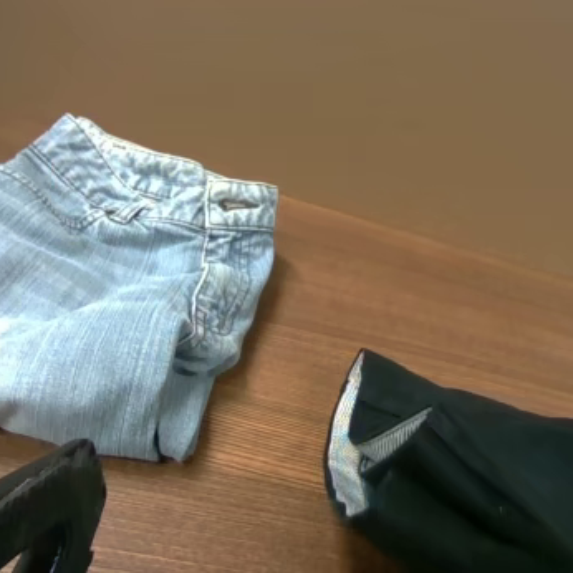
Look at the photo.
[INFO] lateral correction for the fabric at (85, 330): left
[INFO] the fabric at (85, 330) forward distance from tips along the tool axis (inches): 6
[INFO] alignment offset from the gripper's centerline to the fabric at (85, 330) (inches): left 5 / down 3
